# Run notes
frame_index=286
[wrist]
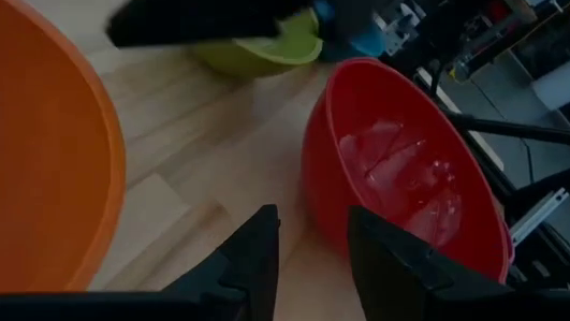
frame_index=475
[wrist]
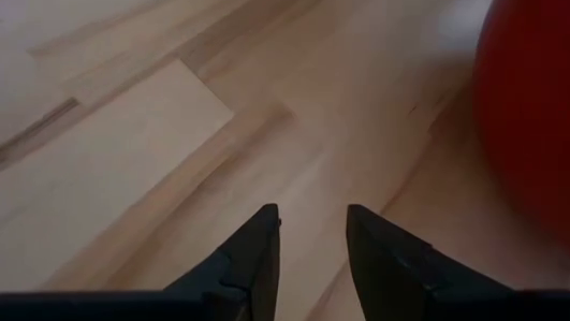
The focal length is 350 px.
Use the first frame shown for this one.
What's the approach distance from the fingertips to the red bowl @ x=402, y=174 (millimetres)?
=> 285
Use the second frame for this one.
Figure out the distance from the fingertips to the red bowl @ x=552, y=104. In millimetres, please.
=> 117
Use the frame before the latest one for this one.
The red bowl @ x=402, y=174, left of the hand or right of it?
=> right
